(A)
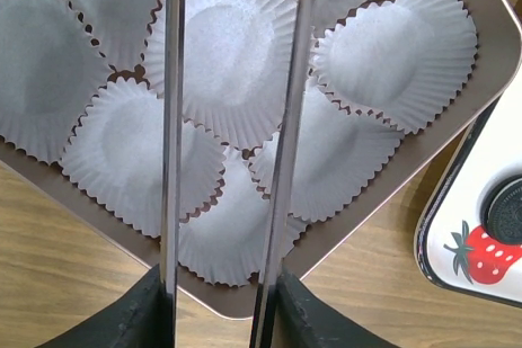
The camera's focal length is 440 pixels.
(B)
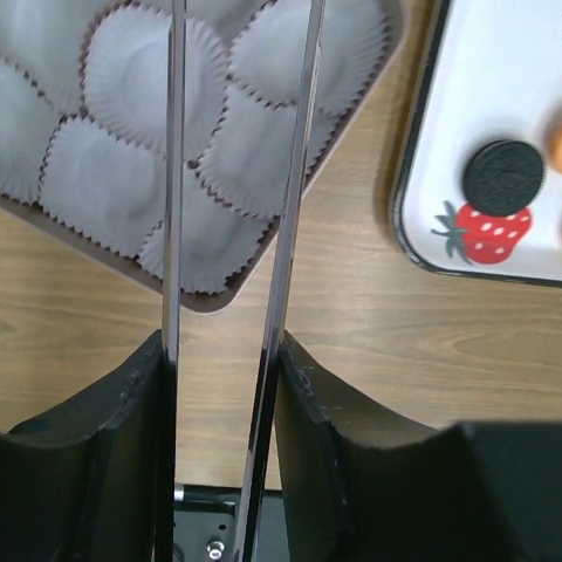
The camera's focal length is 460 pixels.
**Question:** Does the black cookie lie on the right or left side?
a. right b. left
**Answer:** a

